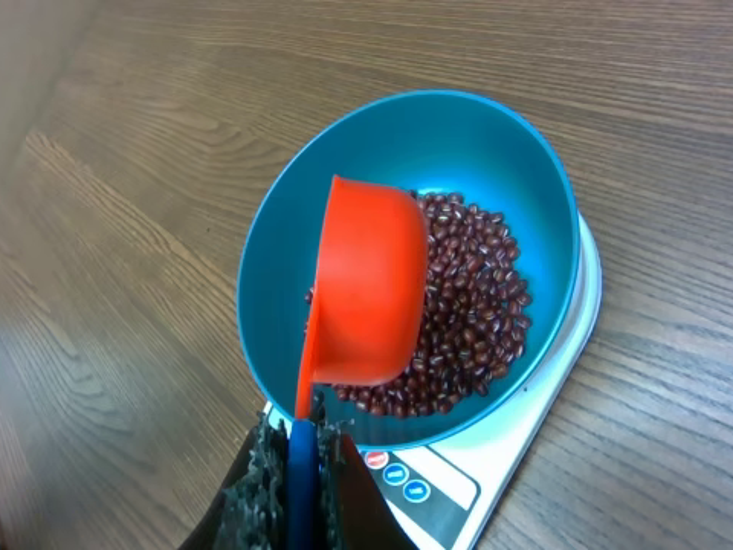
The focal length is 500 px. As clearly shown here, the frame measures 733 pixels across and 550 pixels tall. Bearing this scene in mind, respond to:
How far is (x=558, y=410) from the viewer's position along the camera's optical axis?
26.7 cm

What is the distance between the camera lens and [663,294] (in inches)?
10.28

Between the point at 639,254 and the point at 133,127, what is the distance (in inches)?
21.82

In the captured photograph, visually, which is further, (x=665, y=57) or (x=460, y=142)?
(x=665, y=57)

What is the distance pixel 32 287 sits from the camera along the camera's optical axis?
58.7cm

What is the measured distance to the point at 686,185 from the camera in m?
0.27

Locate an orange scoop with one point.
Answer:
(364, 283)

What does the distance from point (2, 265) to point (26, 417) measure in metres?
0.27

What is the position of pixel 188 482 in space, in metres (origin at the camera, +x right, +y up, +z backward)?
(-0.137, -0.159, -0.368)

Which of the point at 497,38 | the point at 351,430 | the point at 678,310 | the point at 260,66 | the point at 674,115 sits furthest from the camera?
the point at 260,66

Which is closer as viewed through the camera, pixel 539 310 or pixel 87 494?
pixel 539 310

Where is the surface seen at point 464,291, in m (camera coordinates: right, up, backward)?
(0.048, -0.008, -0.255)

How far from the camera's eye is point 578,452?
0.842 feet

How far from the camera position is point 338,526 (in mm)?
60

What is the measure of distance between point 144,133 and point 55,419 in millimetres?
333

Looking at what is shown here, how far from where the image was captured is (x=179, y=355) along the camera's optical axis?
0.42 m

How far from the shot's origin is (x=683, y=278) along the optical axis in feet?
0.85

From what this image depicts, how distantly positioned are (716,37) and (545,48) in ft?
0.29
